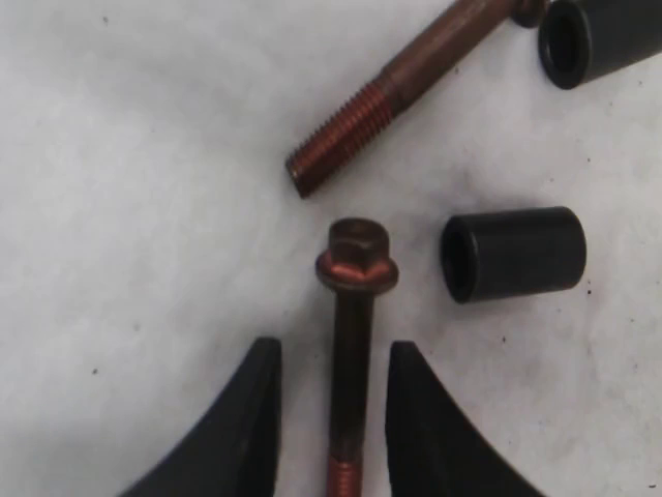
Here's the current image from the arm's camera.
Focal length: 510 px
The black sleeve near (514,254) measures 0.7 inches across.
The distance between the lens and the black sleeve near (514,254) is 4.3 inches.
Straight-line distance, the copper bolt near (351,343) to the black sleeve near (514,254): 1.6 inches.
